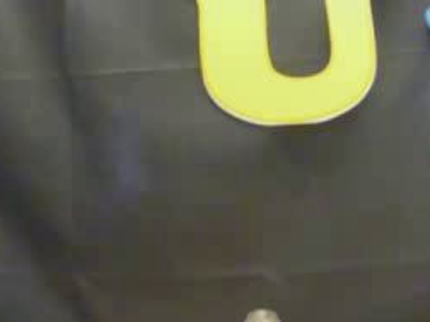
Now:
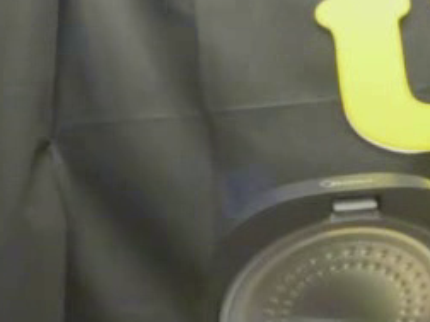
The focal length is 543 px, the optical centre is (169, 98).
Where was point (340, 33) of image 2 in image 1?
[204, 1]
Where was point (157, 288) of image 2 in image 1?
[15, 250]
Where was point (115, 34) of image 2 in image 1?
out of view
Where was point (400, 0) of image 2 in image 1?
out of view
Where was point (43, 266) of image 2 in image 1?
out of view
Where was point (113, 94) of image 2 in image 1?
out of view
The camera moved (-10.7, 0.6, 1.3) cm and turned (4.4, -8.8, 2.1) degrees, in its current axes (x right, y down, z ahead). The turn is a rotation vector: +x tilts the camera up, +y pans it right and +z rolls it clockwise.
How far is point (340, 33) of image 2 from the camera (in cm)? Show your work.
Match in image 1: (204, 1)
Lens distortion: too large to triangulate
Depth by eye ≈ 93.7 cm
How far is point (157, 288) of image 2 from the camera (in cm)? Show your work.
Match in image 1: (15, 250)
Lens distortion: too large to triangulate
Depth by eye ≈ 96.1 cm
